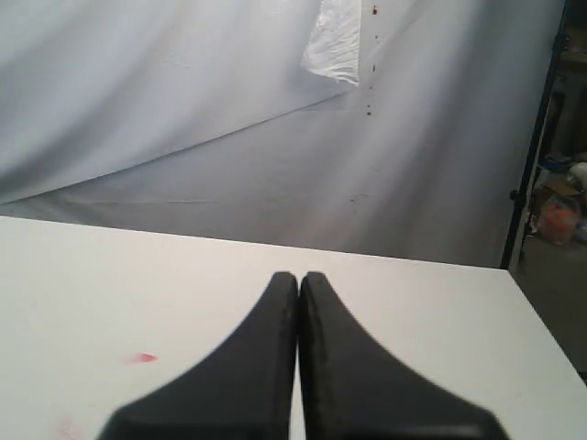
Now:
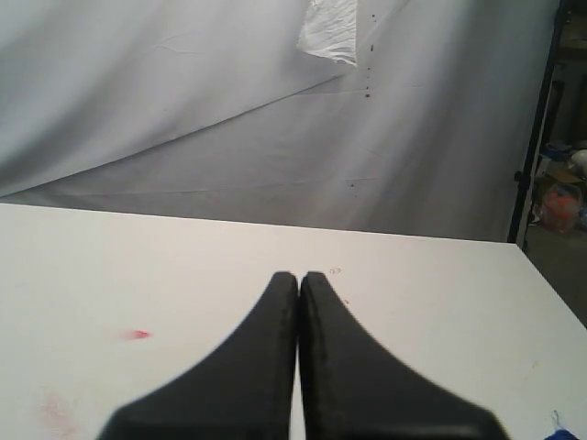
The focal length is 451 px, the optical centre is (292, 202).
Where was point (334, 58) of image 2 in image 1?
[336, 77]
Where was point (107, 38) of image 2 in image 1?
[115, 53]
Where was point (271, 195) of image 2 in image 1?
[271, 207]
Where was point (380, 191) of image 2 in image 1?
[378, 206]
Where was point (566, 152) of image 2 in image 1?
[565, 164]
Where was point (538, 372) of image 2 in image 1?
[522, 404]
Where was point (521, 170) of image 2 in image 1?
[517, 188]
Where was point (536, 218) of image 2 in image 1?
[533, 230]
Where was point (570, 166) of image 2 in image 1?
[568, 178]
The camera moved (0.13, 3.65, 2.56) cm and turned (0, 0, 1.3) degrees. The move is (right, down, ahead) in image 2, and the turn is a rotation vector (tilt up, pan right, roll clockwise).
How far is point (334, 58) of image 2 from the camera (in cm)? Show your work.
Match in image 1: (336, 77)
Lens distortion: small
With the camera's turn undone = (336, 77) rotated by (0, 0, -1.3) degrees = (333, 76)
Disparity in y = 76 − 58 = 18 px
Pixels from centre = 76 − 202 = -126 px
Depth = (focal length × move down − pixels from centre × move ahead) ÷ disparity = (451 × 3.65 − (-126) × 2.56) ÷ 18 = (1646.15 − (-322.56)) ÷ 18 = 1968.71 ÷ 18 = 109.4 cm
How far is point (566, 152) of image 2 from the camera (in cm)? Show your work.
Match in image 1: (565, 164)
Lens distortion: small
With the camera's turn undone = (565, 164) rotated by (0, 0, -1.3) degrees = (564, 158)
Disparity in y = 158 − 152 = 6 px, too small to triangulate
Estimated depth ≈ 303.5 cm
